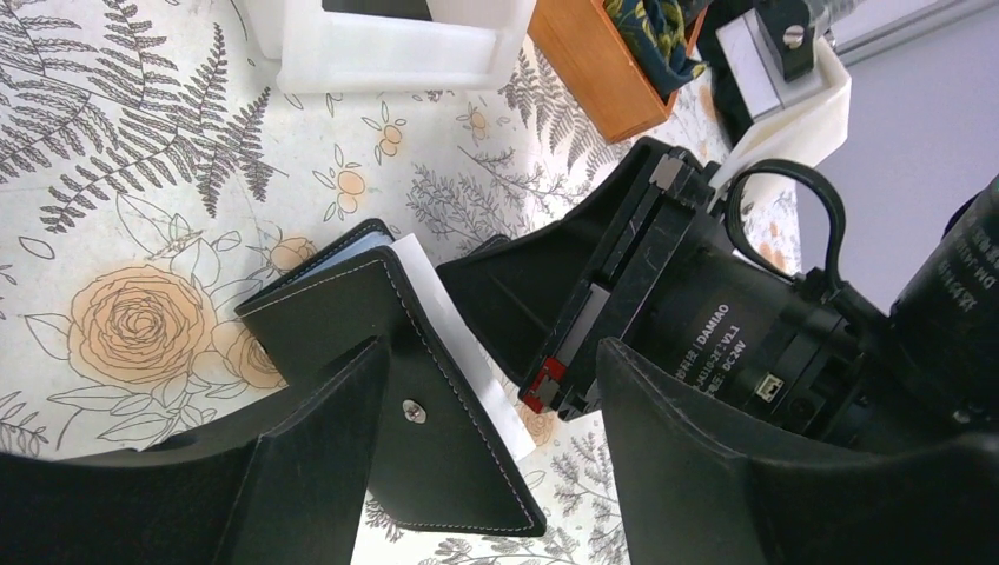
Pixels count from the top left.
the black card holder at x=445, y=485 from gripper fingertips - 43 mm
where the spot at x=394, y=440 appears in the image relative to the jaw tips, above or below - below
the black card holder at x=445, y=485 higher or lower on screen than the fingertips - lower
